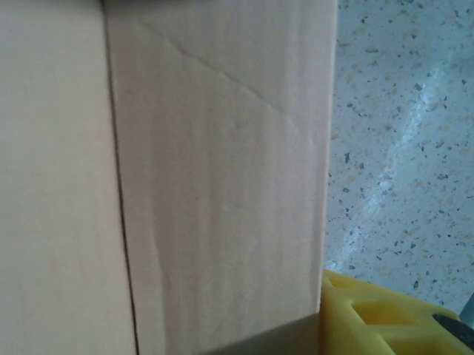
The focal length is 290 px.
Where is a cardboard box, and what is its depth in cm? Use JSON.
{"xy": [223, 81], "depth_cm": 5.3}
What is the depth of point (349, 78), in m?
0.15
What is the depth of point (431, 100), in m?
0.14
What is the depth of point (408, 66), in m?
0.14
